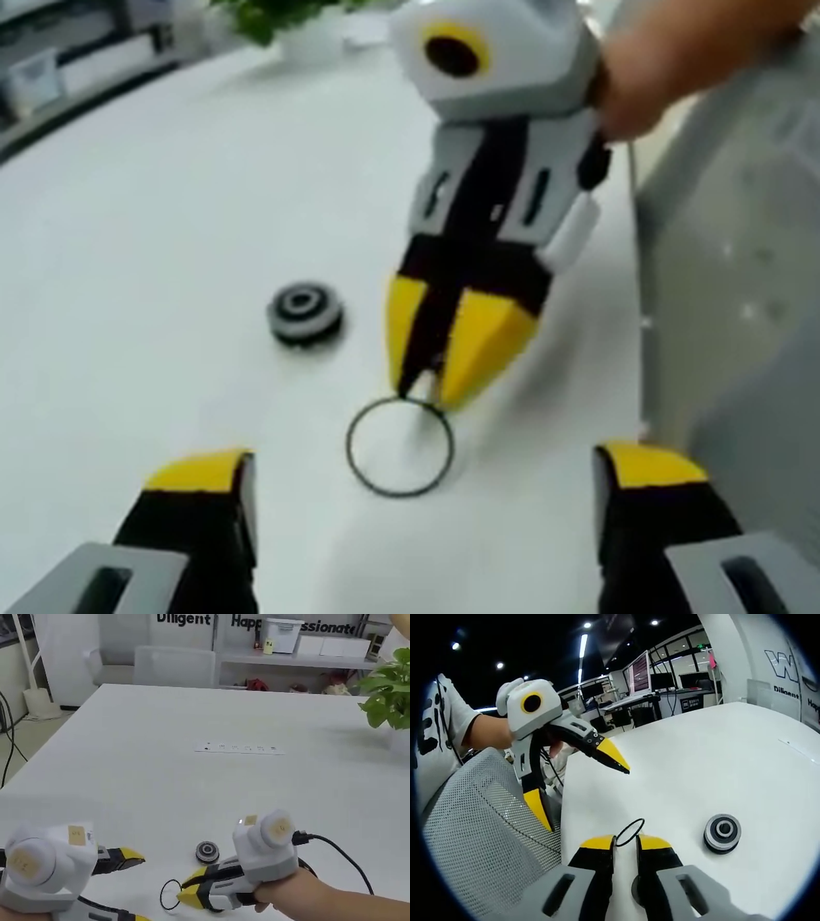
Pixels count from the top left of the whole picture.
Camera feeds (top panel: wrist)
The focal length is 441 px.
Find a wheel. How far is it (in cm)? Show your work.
Location: (305, 315)
Endpoints: (267, 313), (342, 313)
Size in the image = 342 − 267 = 75 px
True size ≈ 4.1 cm
Distance = focal length × true size ÷ size in the image = 441 × 4.1 ÷ 75 = 24.1 cm
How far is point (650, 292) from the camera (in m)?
0.30
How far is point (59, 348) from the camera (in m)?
0.23
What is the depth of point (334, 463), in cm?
17.5
